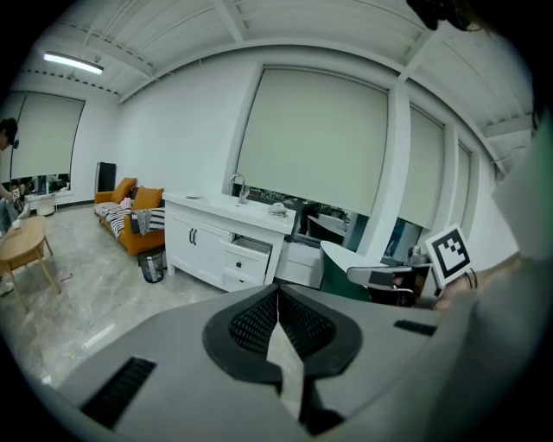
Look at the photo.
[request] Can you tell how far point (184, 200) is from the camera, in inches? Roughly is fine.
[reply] 32
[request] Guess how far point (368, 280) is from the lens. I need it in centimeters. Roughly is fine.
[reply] 16
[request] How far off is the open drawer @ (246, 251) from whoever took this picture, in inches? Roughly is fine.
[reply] 27
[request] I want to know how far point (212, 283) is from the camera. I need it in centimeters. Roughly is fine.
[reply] 95
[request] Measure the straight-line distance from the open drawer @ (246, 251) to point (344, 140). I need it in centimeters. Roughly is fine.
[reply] 144
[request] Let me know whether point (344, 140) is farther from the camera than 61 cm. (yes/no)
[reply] Yes
